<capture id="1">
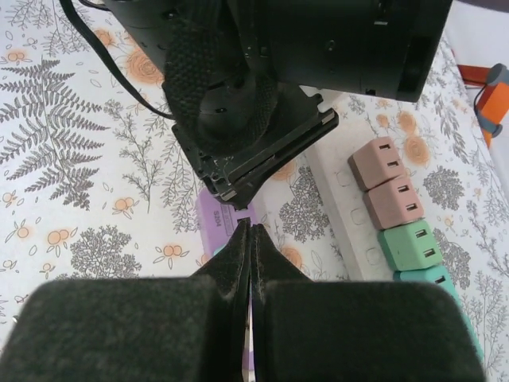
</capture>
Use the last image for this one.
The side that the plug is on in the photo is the right.
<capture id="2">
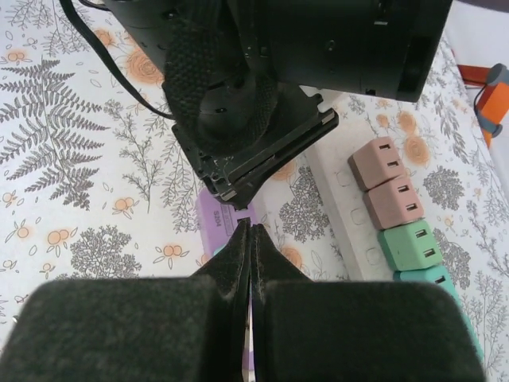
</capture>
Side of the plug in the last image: right.
